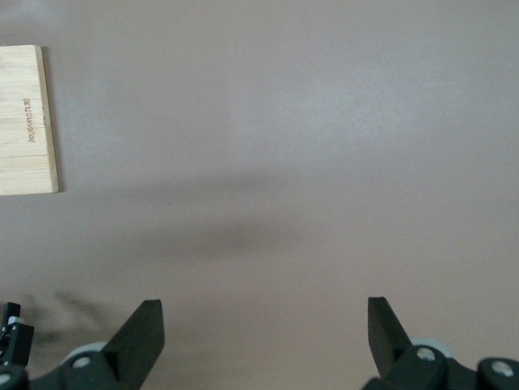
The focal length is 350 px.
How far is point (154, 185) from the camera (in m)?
0.578
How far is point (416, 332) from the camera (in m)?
0.600
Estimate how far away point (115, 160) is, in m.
0.574
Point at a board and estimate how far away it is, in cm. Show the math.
Pixel: (27, 144)
Endpoints: (29, 45), (29, 194)
Size in the image = 194 - 45 = 149 px
Actual size ≈ 23.6 cm
Distance = focal length × actual size / size in the image = 350 × 23.6 / 149 = 55.4 cm
